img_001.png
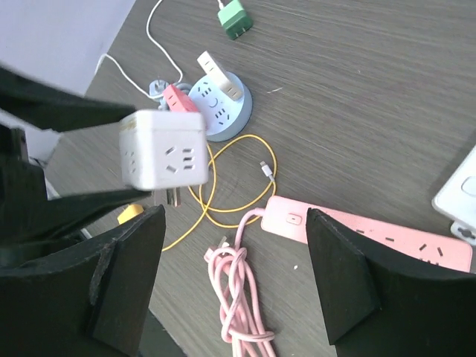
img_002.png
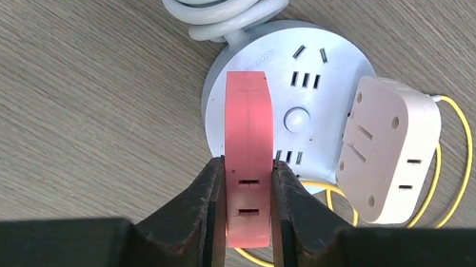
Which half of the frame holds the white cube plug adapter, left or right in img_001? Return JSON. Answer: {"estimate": "left"}
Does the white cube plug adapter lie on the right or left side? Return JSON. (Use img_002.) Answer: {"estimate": "right"}
